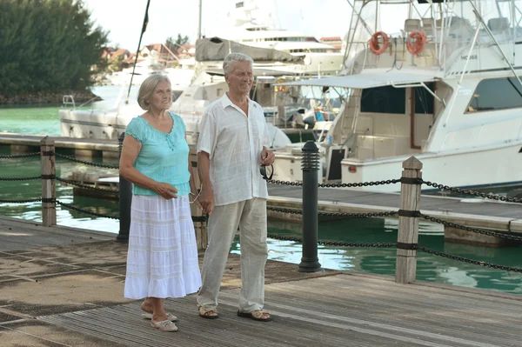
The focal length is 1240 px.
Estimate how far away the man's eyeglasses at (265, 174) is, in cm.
886.4
